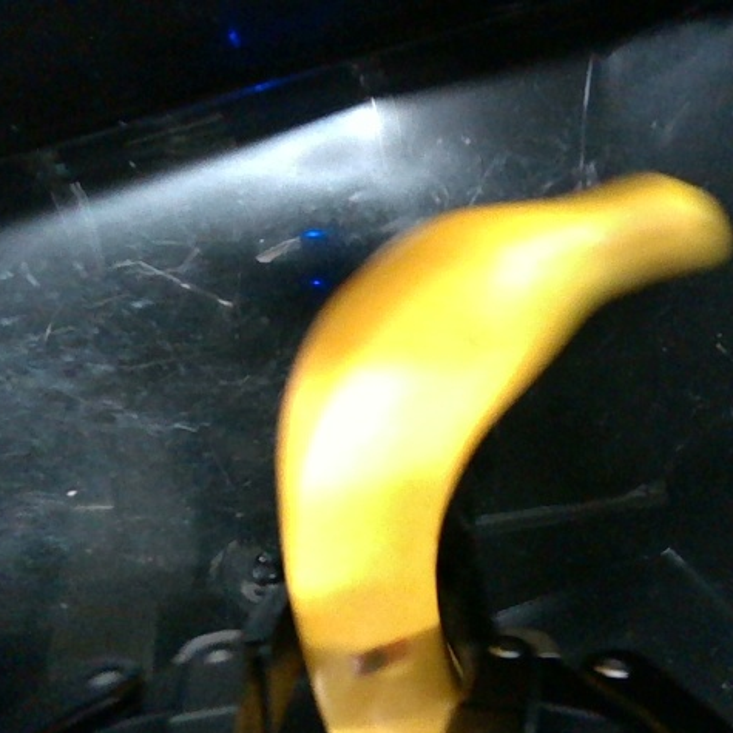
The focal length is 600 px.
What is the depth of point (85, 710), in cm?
9.9
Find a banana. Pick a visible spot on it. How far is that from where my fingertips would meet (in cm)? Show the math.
Where the fingertips would meet: at (380, 603), depth ≈ 16.4 cm
Banana: at (452, 317), depth ≈ 11.8 cm
Ahead = object depth − fingertip depth = 11.8 − 16.4 = -4.6 cm
Right of the fingertips ≈ 1.7 cm
Down from the fingertips ≈ -7.4 cm
Total distance = √(ahead² + right² + down²) = √((-4.6)² + 1.7² + (-7.4)²) = 8.9 cm
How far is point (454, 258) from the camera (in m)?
0.119
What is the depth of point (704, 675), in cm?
18.7
